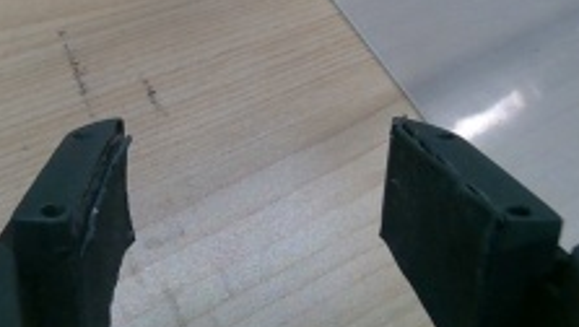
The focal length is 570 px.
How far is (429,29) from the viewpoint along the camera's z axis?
0.178 metres

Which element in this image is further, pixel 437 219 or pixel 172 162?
pixel 172 162

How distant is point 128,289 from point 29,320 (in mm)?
95

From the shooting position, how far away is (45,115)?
0.178m

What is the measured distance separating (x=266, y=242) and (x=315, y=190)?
0.076ft

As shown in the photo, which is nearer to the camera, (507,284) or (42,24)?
(507,284)

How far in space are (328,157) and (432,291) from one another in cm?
9.7

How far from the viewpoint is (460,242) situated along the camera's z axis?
8.4 centimetres

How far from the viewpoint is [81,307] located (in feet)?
0.234

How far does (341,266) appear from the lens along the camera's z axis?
173mm

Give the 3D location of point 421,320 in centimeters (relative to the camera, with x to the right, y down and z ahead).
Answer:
(3.6, 4.4, 17.0)

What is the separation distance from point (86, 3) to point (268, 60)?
0.233 ft

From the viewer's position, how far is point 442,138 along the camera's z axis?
0.096 meters

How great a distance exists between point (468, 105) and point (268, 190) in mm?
67

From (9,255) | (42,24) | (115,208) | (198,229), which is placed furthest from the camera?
(42,24)

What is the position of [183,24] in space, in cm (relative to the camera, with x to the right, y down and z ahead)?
(-3.9, -5.1, 20.0)

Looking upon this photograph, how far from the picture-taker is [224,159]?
0.595ft

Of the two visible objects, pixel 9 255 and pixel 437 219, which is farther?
pixel 437 219

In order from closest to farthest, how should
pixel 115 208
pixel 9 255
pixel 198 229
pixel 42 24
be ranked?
pixel 9 255
pixel 115 208
pixel 198 229
pixel 42 24

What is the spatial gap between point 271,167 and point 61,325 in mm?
116

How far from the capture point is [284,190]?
0.591 feet

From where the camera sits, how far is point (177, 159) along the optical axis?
17.9 cm

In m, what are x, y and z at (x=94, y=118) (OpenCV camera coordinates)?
(-0.065, -0.015, 0.180)
